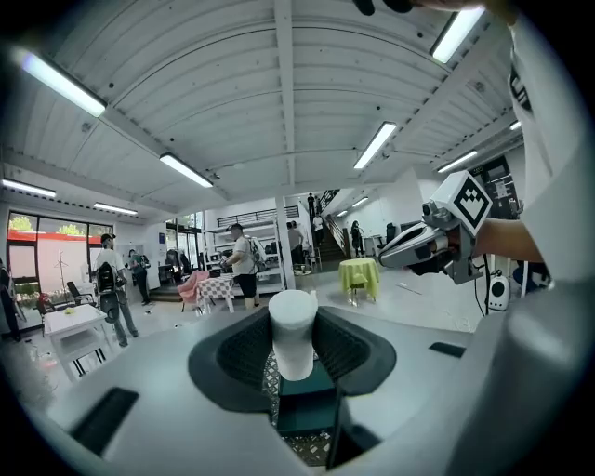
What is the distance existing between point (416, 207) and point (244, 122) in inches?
173.96

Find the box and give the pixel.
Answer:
[306, 409]

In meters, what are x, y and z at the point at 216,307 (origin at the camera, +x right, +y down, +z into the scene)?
(-1.800, 1.572, 2.729)

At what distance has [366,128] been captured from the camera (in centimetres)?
179.3

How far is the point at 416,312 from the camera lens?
139.9 cm

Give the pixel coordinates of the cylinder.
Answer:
(294, 334)

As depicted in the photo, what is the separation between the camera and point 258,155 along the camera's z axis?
227.0 cm

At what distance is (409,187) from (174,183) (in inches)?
233.41

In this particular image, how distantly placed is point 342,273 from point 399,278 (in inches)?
64.69

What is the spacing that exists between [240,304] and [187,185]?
292.3 centimetres

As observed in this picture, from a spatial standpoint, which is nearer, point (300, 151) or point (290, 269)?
point (300, 151)

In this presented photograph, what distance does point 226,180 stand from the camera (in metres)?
2.898

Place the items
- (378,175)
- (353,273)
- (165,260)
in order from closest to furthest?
(353,273) < (378,175) < (165,260)

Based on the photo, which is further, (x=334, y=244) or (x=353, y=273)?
(x=334, y=244)

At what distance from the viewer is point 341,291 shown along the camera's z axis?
284.3 cm

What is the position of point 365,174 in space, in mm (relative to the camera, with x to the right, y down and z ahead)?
(1868, -1703, 3321)

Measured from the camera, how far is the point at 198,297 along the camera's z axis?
1.988m

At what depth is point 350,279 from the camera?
7.021 feet

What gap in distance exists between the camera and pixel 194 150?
169.3 cm
